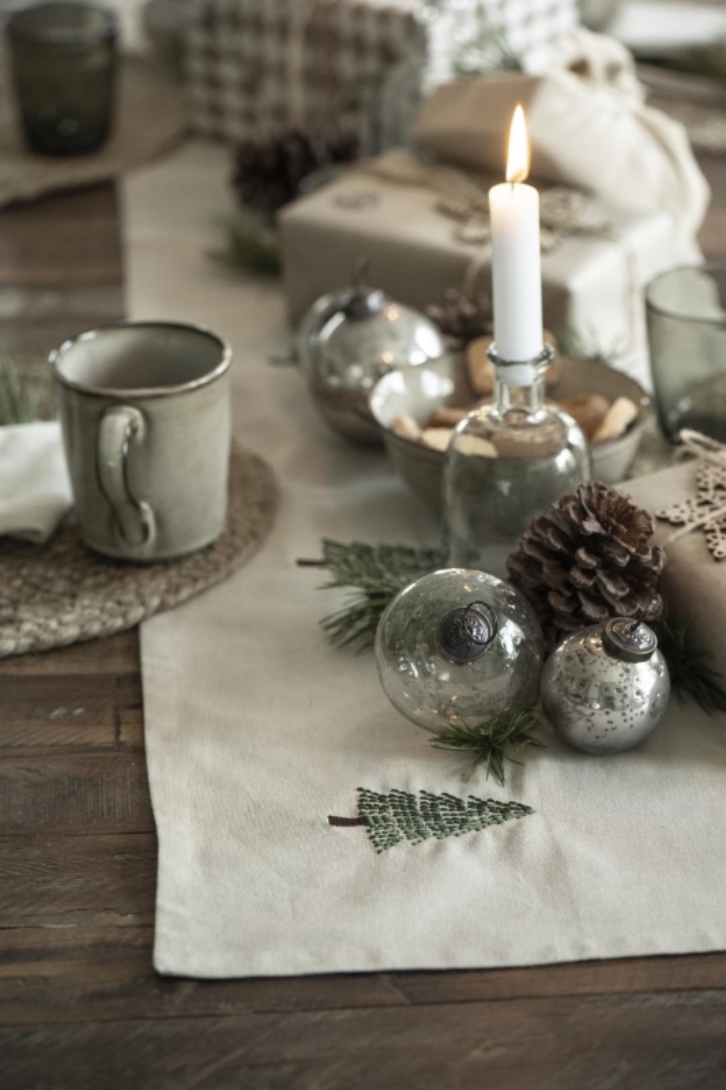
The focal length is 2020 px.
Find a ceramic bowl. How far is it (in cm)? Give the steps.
Pixel: (461, 394)
Edges: (376, 418), (649, 410)
Span in the image = sqrt((649 - 376)^2 + (418 - 410)^2) = 273 px
Real span: about 13.8 cm
Depth = focal length * real span / span in the image = 2020 * 13.8 / 273 = 102.1 cm
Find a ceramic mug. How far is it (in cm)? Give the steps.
Pixel: (146, 436)
Edges: (138, 322), (154, 559)
Span in the image = sqrt((154 - 138)^2 + (559 - 322)^2) = 238 px
Real span: about 11.2 cm
Depth = focal length * real span / span in the image = 2020 * 11.2 / 238 = 95.1 cm
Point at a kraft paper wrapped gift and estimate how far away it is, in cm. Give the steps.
Pixel: (448, 259)
Edges: (281, 226), (698, 259)
Span in the image = sqrt((698 - 281)^2 + (259 - 226)^2) = 418 px
Real span: about 24.6 cm
Depth = focal length * real span / span in the image = 2020 * 24.6 / 418 = 118.9 cm
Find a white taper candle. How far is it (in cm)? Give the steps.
Pixel: (516, 256)
Edges: (516, 109), (516, 360)
Span in the image = 360 - 109 = 251 px
Real span: about 10.6 cm
Depth = focal length * real span / span in the image = 2020 * 10.6 / 251 = 85.3 cm
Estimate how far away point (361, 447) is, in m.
1.10
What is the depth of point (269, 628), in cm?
94.7
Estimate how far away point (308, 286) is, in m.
1.23
